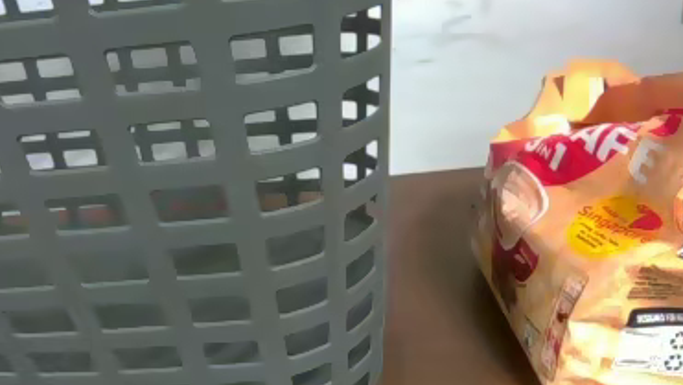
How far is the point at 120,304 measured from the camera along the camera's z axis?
0.224m

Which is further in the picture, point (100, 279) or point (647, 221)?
point (647, 221)

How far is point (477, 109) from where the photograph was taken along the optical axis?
60.3cm

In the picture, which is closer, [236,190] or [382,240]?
[236,190]

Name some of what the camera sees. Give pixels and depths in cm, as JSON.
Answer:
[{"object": "orange snack bag", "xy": [639, 247], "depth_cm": 26.8}]

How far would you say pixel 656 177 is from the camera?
27.2 centimetres

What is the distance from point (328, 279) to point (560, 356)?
0.459ft

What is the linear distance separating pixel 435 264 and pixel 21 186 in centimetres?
32.2

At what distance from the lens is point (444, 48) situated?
57.7cm

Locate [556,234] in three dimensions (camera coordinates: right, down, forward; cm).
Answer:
(11.0, 2.2, 30.2)

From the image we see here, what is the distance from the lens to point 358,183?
21.1cm

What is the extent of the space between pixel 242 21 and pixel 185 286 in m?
0.094

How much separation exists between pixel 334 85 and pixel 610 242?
0.169 m

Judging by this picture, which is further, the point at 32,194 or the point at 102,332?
the point at 102,332

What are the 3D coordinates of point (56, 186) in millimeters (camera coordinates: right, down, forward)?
(-90, -1, 189)

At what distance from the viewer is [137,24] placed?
0.166 metres

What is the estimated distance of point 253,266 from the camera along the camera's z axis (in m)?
0.205

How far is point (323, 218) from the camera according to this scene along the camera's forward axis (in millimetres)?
205
